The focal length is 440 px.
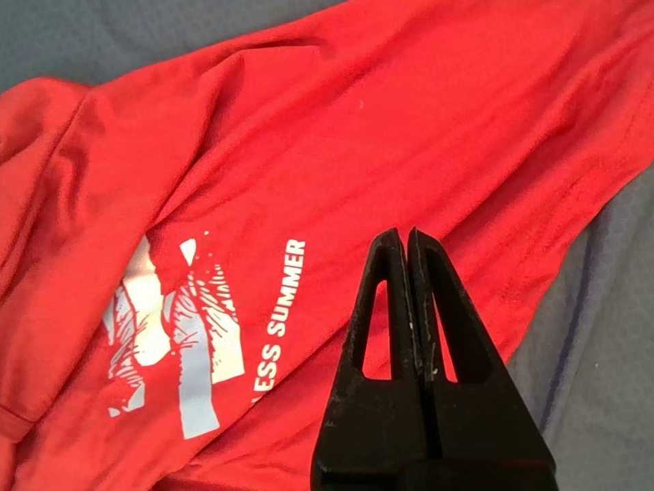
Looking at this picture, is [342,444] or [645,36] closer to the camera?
[342,444]

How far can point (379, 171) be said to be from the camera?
0.861 ft

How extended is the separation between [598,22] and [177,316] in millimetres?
307

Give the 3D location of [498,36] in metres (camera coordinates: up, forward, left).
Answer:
(0.121, 0.245, -0.099)

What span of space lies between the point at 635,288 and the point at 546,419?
9.5 centimetres

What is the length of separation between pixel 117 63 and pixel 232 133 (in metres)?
0.095

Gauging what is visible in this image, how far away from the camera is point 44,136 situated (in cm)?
28.9

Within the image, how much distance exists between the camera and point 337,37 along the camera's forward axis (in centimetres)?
26.0

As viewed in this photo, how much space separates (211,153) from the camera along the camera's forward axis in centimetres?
27.3

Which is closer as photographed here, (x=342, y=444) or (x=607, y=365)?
(x=342, y=444)

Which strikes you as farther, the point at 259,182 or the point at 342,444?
the point at 259,182

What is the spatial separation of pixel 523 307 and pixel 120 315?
254 mm

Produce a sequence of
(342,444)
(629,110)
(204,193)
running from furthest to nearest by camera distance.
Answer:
(204,193) → (629,110) → (342,444)

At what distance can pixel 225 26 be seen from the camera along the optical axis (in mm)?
278

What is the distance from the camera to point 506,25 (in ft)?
0.799

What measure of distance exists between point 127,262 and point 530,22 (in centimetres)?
28.3

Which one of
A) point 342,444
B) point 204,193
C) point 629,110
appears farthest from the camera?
point 204,193

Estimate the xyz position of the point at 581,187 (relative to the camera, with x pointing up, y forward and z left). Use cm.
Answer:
(3.3, 23.7, -14.5)

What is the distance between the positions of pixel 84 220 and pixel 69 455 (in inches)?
6.11

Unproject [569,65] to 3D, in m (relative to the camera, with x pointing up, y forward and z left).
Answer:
(0.104, 0.242, -0.141)

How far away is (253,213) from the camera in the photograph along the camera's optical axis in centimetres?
27.5

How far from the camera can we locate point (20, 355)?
301 millimetres

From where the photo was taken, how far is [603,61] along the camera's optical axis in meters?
0.231
